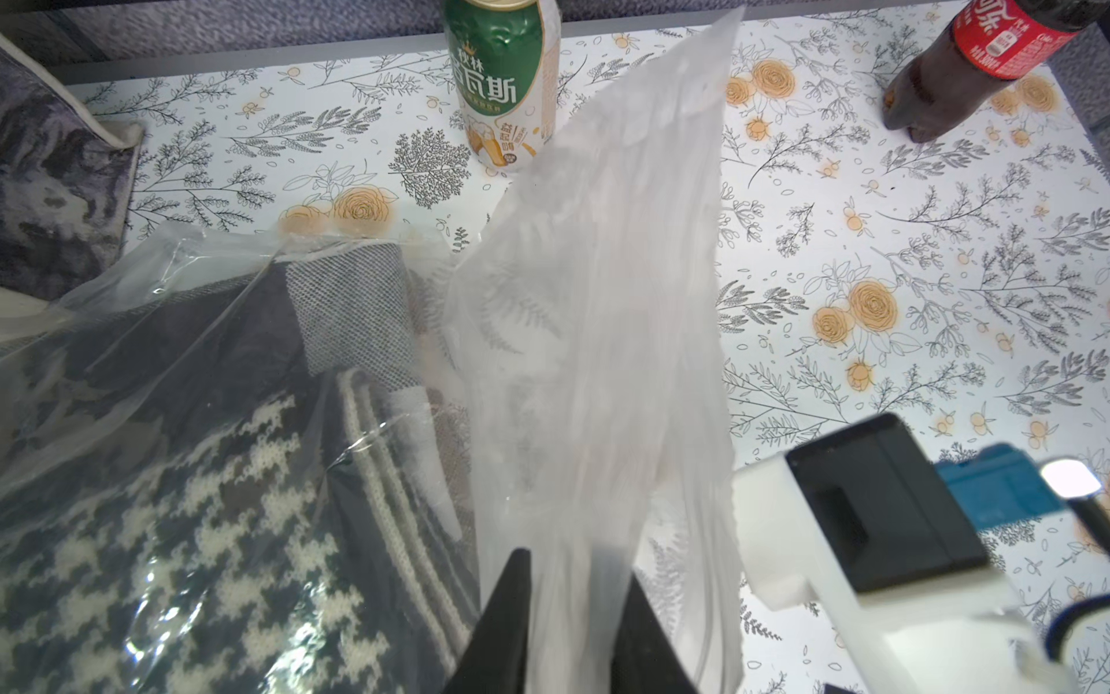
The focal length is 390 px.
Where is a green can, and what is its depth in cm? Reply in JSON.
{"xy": [503, 34], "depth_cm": 19.3}
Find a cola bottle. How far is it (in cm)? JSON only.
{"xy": [1000, 37], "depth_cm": 25.9}
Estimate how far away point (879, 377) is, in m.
0.284
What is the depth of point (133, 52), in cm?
31.0
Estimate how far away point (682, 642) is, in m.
0.097
